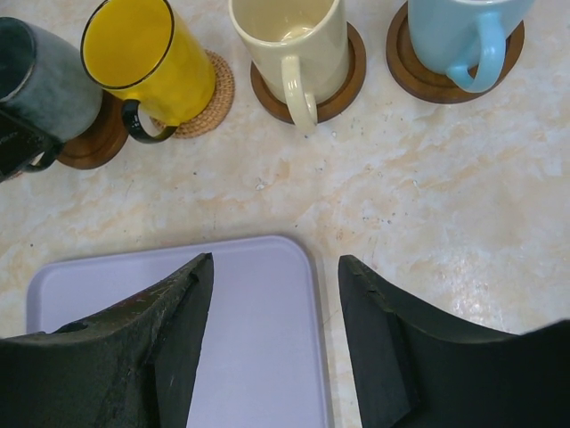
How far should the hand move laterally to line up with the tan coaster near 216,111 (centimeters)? 6.3 cm left
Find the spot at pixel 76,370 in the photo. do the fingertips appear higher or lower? higher
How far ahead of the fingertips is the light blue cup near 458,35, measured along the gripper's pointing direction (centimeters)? approx. 15.8 cm
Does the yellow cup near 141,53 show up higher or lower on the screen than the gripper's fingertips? higher
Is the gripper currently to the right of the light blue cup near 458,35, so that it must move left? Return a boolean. false
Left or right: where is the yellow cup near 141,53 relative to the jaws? left
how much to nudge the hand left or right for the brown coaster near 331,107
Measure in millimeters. 47 mm right
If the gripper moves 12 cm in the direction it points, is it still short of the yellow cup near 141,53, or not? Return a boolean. true
